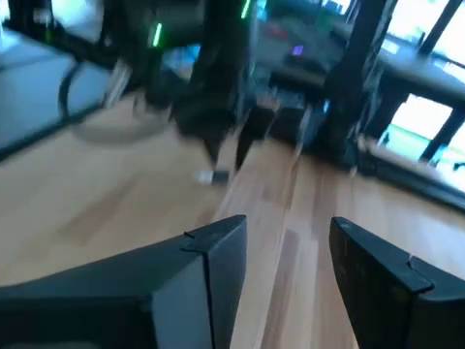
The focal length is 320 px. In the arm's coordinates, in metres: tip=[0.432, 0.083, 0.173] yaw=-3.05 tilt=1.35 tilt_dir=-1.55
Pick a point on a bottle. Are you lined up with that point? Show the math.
Bottle: pixel (210, 176)
Spot straight below the gripper: below the image
Error right in the image ~ -0.028 m
Error up in the image ~ 0.274 m
Image right, in the arm's axes = (cos(yaw), sin(yaw)) = (cos(-3.05), sin(-3.05)) = (-0.996, -0.091)
Image up, in the arm's axes = (-sin(yaw), cos(yaw)) = (0.091, -0.996)
Move = error right * image right + error up * image up = -0.028 * (-0.996, -0.091) + 0.274 * (0.091, -0.996) = (0.053, -0.270) m
Goal = tip + move = (0.432, 0.083) + (0.053, -0.270) = (0.485, -0.187) m
Distance to move = sqrt(0.053**2 + (-0.270)**2) = 0.275 m
Lined up (within 0.02 m)? 0.275 >= 0.02, so no
